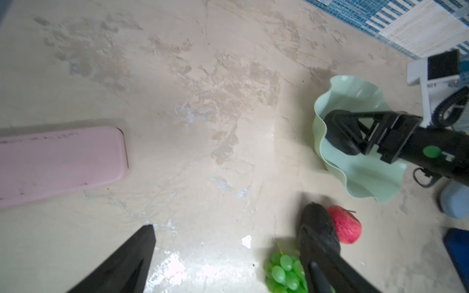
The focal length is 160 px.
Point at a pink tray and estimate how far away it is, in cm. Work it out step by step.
Location: (56, 163)
Endpoints: (57, 131), (65, 193)
Span in the image = sqrt((65 - 57)^2 + (193 - 131)^2) = 63 px
True span ≈ 6.5 cm
Distance = focal length * true span / span in the image = 160 * 6.5 / 63 = 16.5 cm
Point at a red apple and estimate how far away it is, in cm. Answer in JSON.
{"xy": [347, 223], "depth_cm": 27.1}
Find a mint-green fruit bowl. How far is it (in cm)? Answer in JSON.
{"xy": [370, 178], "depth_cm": 32.7}
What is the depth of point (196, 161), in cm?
26.0
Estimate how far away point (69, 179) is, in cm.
18.2
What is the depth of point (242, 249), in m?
0.255
